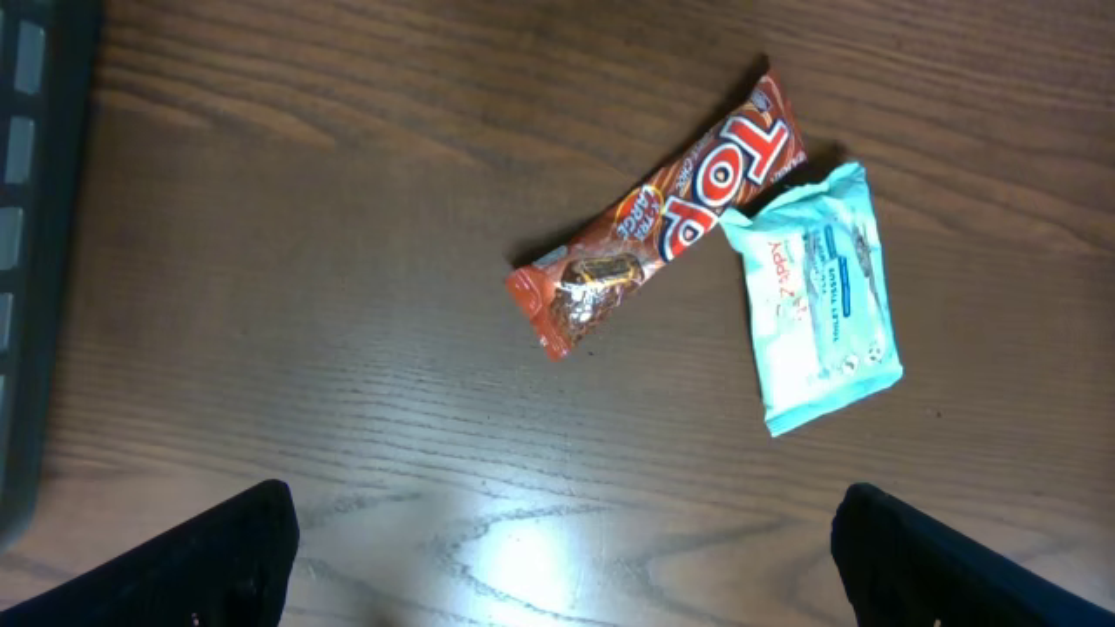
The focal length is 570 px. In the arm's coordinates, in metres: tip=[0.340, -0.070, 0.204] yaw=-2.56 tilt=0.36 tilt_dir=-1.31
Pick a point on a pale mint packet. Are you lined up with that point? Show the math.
Pale mint packet: at (807, 244)
Where the gripper would land: (512, 332)
Gap right in the picture ≈ 0.143 m
Gap up in the picture ≈ 0.048 m
Picture right, in the arm's axes = (cos(yaw), sin(yaw)) = (cos(-2.56), sin(-2.56)) = (-0.836, -0.549)
Picture up, in the arm's axes = (-sin(yaw), cos(yaw)) = (0.549, -0.836)
Move = gap right × picture right + gap up × picture up = 0.143 × (-0.836, -0.549) + 0.048 × (0.549, -0.836) = (-0.093, -0.119) m
New position = tip + move = (0.340, -0.070) + (-0.093, -0.119) = (0.247, -0.189) m
Distance to move = √((-0.093)² + (-0.119)²) = 0.151 m
Lined up (within 0.02 m)? 0.151 ≥ 0.02, so no
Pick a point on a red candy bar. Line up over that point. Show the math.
Red candy bar: at (579, 281)
Where the gripper would land: (512, 332)
Gap right in the picture ≈ 0.032 m
Gap up in the picture ≈ 0.028 m
Picture right, in the arm's axes = (cos(yaw), sin(yaw)) = (cos(-2.56), sin(-2.56)) = (-0.836, -0.549)
Picture up, in the arm's axes = (-sin(yaw), cos(yaw)) = (0.549, -0.836)
Move = gap right × picture right + gap up × picture up = 0.032 × (-0.836, -0.549) + 0.028 × (0.549, -0.836) = (-0.011, -0.041) m
New position = tip + move = (0.340, -0.070) + (-0.011, -0.041) = (0.329, -0.111) m
Distance to move = √((-0.011)² + (-0.041)²) = 0.042 m
Lined up already (within 0.02 m)? 0.042 ≥ 0.02, so no
